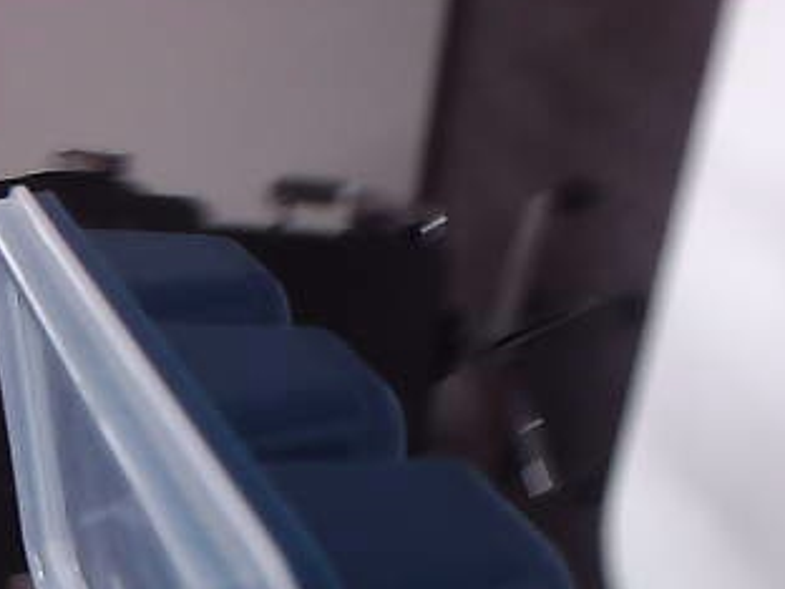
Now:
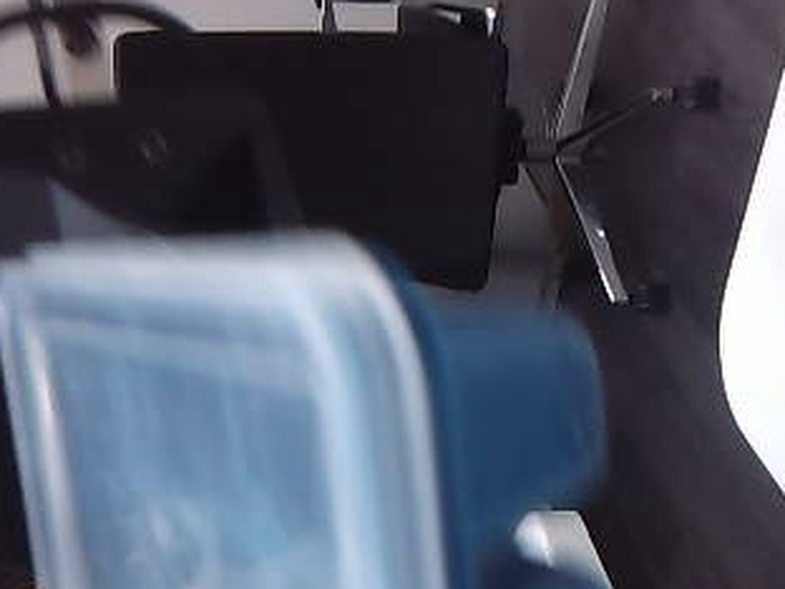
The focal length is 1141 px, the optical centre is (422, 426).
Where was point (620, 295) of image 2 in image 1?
[551, 486]
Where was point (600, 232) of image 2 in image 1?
[531, 427]
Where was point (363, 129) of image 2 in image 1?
[311, 321]
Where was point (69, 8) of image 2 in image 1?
moved
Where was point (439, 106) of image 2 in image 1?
[383, 304]
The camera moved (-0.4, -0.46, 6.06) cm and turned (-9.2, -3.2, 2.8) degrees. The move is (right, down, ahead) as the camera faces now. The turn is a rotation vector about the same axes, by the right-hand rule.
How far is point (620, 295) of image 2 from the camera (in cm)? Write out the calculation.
In image 1: (551, 486)
Lens distortion: small
Corrected for the turn = (551, 486) rotated by (9.2, 3.2, -2.8) degrees = (615, 294)
Shift in x = 615 - 620 = -5 px, too small to triangulate
Depth by eye ≈ 215.2 cm
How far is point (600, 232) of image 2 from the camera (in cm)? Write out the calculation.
In image 1: (531, 427)
Lens distortion: small
Corrected for the turn = (531, 427) rotated by (9.2, 3.2, -2.8) degrees = (593, 235)
Shift in x = 593 - 600 = -7 px, too small to triangulate
Depth by eye ≈ 222.8 cm
